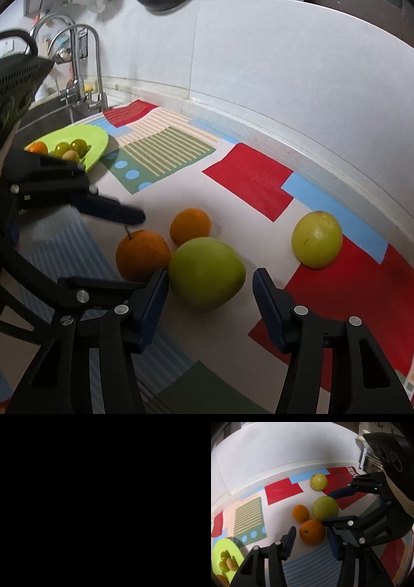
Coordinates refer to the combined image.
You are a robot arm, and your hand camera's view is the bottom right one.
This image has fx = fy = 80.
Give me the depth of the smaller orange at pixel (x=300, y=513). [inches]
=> It's roughly 5.5 inches from the lens.
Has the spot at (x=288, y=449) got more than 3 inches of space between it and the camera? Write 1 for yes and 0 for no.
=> 1
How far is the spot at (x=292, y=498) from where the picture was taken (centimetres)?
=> Estimated at 19.9 centimetres.
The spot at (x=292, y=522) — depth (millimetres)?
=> 152 millimetres from the camera.
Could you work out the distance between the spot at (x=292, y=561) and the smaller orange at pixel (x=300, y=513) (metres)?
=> About 0.086 metres apart.
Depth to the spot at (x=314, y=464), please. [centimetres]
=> 26.7 centimetres, roughly.
